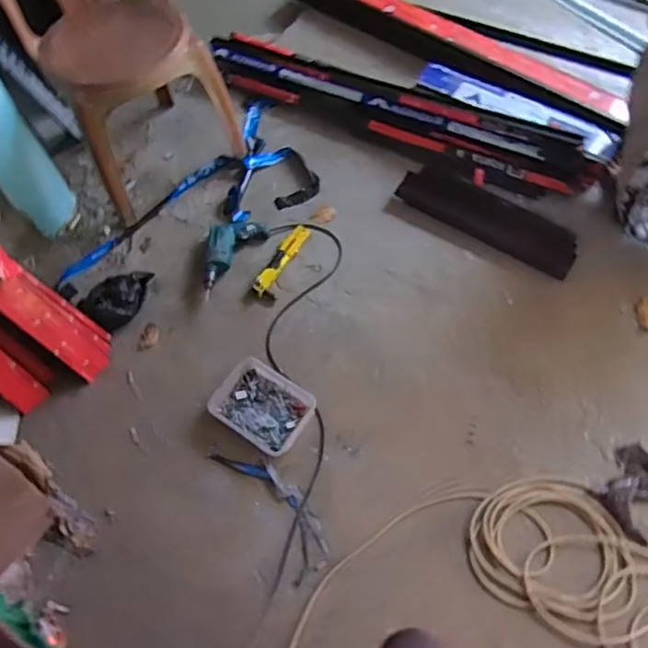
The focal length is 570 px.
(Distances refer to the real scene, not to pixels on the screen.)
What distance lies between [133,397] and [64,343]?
8.14 inches

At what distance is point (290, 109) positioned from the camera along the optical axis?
1.876 meters

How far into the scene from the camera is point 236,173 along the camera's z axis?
5.754 ft

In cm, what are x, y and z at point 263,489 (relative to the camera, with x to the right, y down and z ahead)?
(-13.8, 37.9, 130.5)

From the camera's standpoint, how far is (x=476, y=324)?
1477mm

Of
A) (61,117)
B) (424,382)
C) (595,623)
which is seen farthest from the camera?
(61,117)

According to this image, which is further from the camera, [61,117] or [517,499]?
[61,117]

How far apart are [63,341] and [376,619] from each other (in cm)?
95.4

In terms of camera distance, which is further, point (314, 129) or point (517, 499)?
point (314, 129)

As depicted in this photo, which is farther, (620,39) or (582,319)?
(620,39)

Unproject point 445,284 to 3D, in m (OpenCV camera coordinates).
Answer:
(0.327, -0.105, 1.523)

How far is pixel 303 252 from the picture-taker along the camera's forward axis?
1.590m

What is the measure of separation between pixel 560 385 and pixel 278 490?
72.8 cm

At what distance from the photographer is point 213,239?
1.579 meters

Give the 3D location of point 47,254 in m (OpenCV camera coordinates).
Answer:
(-0.791, -0.199, 1.625)

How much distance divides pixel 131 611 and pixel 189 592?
4.82 inches

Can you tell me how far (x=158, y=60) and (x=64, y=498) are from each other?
1065mm

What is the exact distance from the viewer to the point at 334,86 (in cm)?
180.7

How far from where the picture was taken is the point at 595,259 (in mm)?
1538

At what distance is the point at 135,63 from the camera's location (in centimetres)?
140.2

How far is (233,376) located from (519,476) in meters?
0.712

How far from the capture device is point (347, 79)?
5.893 feet

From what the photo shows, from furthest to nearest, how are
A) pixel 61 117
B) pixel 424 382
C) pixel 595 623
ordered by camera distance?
pixel 61 117 → pixel 424 382 → pixel 595 623
